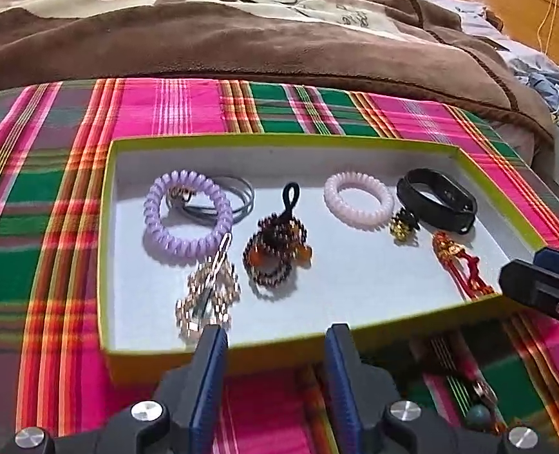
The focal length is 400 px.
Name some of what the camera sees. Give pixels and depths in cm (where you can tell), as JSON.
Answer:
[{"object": "lilac coil bracelet", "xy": [188, 221]}, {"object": "shallow green-rimmed tray", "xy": [105, 273], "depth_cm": 16.5}, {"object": "brown blanket", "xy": [181, 35], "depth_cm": 65.9}, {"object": "pink-and-green plaid cloth", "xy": [14, 273], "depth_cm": 18.0}, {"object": "dark beaded bracelet", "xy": [278, 250]}]

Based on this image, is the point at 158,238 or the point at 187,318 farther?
the point at 158,238

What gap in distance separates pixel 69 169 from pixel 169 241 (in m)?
0.111

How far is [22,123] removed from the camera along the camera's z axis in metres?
0.277

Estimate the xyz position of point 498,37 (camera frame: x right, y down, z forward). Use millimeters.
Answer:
(884, -769, 1288)

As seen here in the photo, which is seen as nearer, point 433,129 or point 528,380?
point 528,380

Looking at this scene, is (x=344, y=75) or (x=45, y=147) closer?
(x=45, y=147)

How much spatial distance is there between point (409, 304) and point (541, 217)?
222mm

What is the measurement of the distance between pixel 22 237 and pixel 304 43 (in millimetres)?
698

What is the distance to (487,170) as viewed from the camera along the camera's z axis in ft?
1.220

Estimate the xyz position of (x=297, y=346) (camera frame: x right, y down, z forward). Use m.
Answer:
(0.007, 0.049, 0.158)

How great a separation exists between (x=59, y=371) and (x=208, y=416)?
0.352ft

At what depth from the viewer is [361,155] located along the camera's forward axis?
294 millimetres

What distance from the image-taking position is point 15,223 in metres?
0.204

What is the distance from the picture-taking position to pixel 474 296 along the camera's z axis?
0.229m

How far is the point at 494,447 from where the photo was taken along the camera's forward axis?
6.6cm

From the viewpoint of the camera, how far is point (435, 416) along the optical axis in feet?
0.240

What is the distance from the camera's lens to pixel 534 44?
1292mm
